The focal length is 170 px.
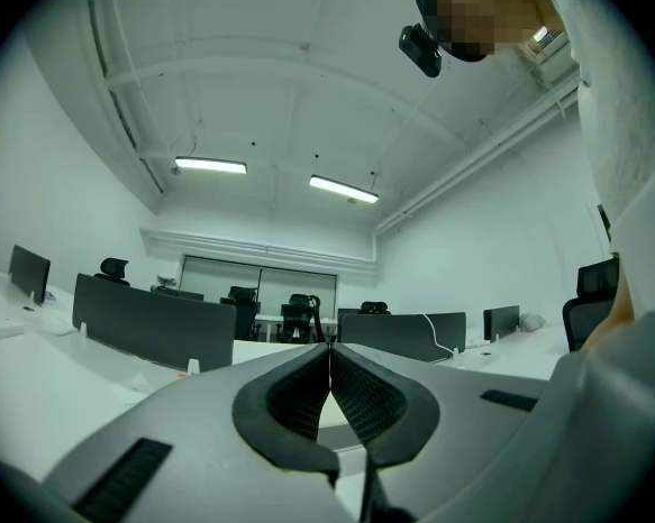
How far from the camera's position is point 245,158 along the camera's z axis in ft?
8.112

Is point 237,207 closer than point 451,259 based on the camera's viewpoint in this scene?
No

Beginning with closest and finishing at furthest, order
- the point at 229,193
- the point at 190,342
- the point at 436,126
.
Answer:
the point at 190,342 → the point at 436,126 → the point at 229,193

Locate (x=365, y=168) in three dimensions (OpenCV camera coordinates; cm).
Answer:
(68.2, -166.7, 278.0)

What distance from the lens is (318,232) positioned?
3.939 meters

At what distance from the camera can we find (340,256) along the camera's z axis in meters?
3.479

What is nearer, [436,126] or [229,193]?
[436,126]

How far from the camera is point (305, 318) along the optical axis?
9.533ft

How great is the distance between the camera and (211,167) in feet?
6.704

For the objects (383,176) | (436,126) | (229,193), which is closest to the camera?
(436,126)

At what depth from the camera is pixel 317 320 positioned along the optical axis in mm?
2004

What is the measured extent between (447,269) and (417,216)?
1.325m

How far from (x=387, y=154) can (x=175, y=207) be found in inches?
172.93

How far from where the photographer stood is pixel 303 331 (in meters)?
2.733

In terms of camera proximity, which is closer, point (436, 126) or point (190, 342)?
point (190, 342)

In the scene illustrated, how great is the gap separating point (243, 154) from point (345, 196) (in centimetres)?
216.4

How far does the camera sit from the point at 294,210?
12.630 feet

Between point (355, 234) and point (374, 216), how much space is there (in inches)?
26.13

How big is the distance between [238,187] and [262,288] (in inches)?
89.10

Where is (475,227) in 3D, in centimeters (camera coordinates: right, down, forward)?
(219.0, -51.1, 200.6)

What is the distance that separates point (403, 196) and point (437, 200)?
0.734 m

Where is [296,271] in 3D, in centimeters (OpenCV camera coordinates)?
(-72.5, 22.0, 385.6)

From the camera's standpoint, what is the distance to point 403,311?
3128 mm
